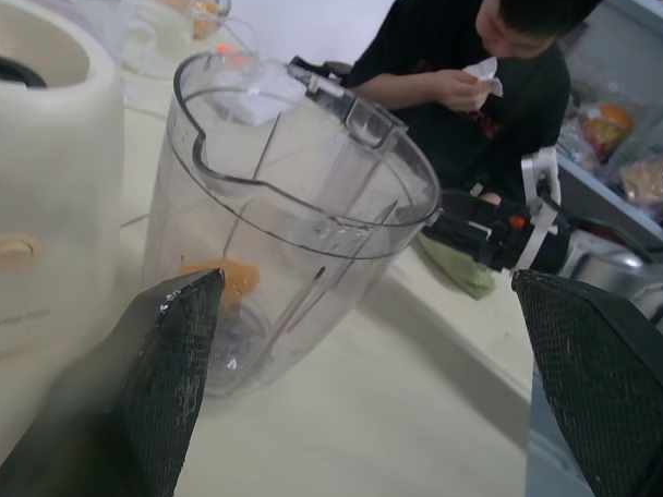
[request] As seen in the photo, which lies farther from the camera: the spot at pixel 35,15 or the spot at pixel 492,44?
[reply] The spot at pixel 492,44.
[request] distance camera the person seen at 472,63
[reply] 0.844 metres.
[request] Estimate the real-world distance between the spot at pixel 35,15 and the person seen at 472,63.
[reply] 0.798 metres.
[request] How far does the camera sit from the spot at pixel 518,421?
[reply] 0.390 metres.
